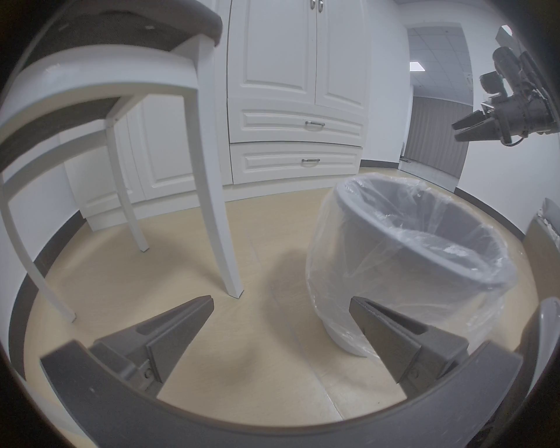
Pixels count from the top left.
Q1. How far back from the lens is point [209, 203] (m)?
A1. About 0.177 meters.

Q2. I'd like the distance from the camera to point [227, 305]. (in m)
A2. About 0.276 meters.

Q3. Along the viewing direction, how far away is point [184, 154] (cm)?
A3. About 50.7 centimeters.

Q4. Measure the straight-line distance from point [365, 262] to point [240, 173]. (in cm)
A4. About 64.6 centimeters.

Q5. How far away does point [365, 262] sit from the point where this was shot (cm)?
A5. About 10.6 centimeters.

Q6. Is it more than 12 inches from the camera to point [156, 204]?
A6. Yes.

